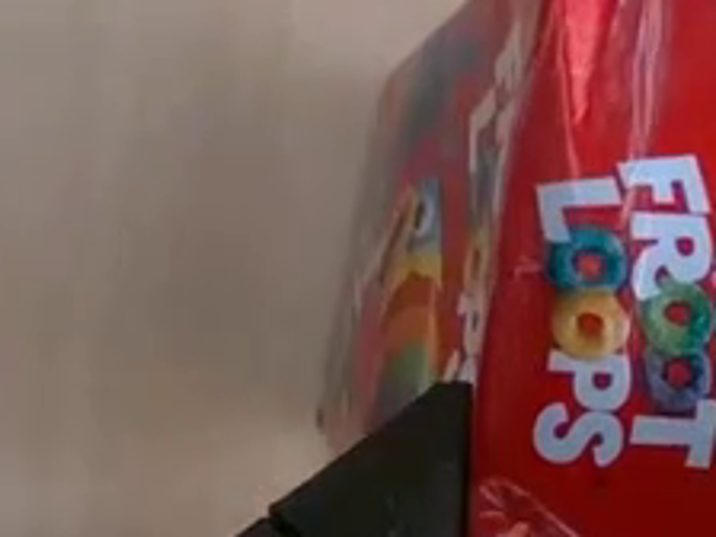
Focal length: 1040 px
Query: I want to know how far point (65, 183) is from the camera.
Result: 341mm
Query: Estimate the distance between the camera and point (516, 4).
Result: 107mm
Query: Along the viewing direction, how far away is point (708, 123)?
Result: 91mm
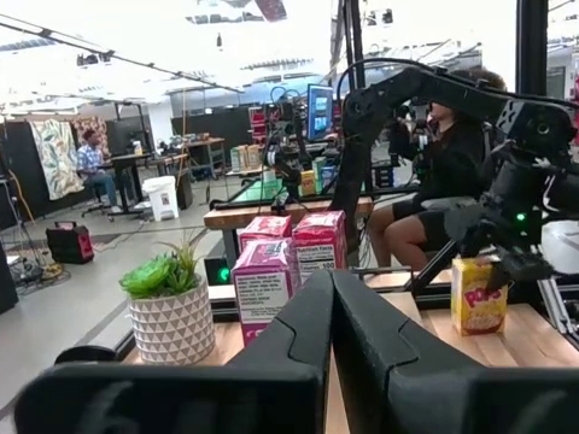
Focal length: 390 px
Query: I want to know how far point (568, 236) is from the camera.
Result: 3320mm
Query: Estimate the distance between the camera and point (177, 30).
Result: 5138mm
Query: Along the viewing direction, how far away is point (317, 70)?
Result: 5248mm
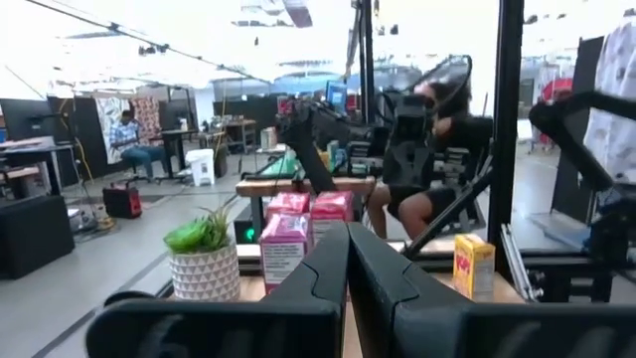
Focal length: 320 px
Query: I want to know how far point (51, 334) is from the camera.
Result: 2009mm
Query: Estimate the distance between the camera and point (381, 29).
Result: 4582mm
Query: Along the viewing direction, how far away is point (619, 232)?
Result: 683mm
